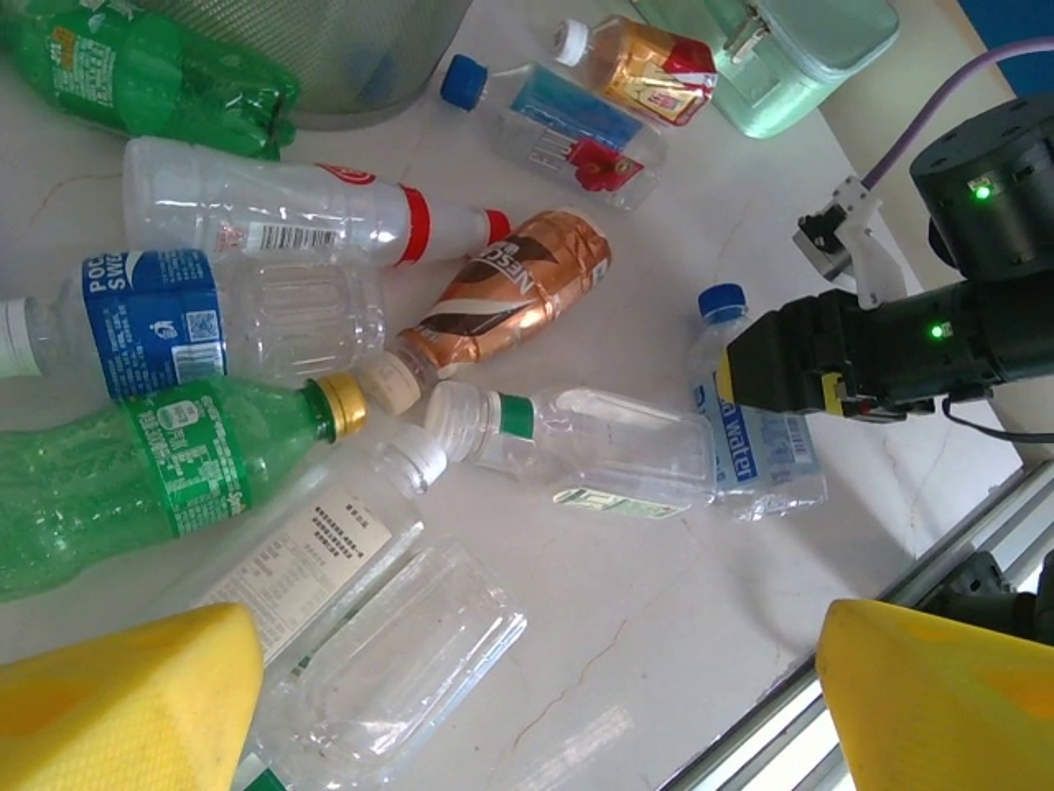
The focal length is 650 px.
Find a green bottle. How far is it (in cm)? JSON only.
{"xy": [134, 477], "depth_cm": 23.7}
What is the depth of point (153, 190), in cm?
27.9
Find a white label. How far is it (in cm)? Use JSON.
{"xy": [293, 572], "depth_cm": 25.0}
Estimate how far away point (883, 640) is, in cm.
7.8
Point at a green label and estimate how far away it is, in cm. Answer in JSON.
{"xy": [185, 432], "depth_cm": 24.7}
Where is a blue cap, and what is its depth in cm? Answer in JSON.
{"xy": [466, 78], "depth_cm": 41.9}
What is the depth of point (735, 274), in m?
0.53
